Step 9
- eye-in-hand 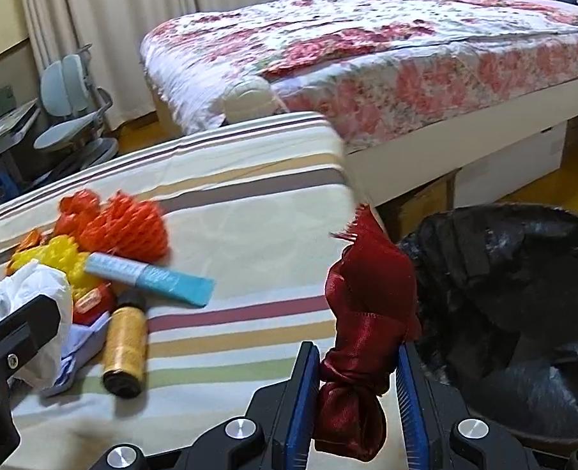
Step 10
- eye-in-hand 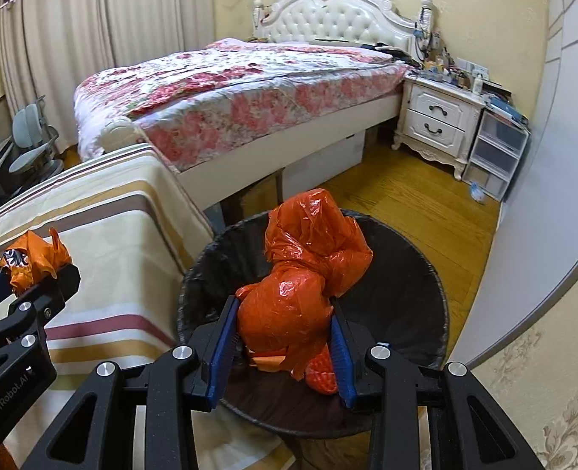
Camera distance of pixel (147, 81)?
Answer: approximately 793 mm
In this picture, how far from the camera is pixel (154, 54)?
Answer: approximately 2043 mm
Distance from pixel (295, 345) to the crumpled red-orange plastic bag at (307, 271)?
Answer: approximately 31 mm
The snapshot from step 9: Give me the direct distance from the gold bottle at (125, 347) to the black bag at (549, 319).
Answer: approximately 386 mm
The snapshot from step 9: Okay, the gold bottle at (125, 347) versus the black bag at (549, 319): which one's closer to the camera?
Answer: the gold bottle
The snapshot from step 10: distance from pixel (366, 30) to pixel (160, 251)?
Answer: approximately 2198 mm
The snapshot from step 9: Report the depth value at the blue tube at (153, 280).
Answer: approximately 246 mm
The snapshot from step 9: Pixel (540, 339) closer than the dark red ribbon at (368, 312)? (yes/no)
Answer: no
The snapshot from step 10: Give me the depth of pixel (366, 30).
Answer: approximately 1529 mm
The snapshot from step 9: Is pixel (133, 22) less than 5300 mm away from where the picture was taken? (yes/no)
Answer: yes
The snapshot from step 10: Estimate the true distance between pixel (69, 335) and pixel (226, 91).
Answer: approximately 731 mm
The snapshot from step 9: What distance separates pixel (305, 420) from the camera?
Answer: approximately 87 mm
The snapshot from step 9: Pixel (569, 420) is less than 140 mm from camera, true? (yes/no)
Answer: no
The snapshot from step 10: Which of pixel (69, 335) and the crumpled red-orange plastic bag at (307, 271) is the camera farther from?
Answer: pixel (69, 335)
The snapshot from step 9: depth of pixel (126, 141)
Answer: approximately 2594 mm
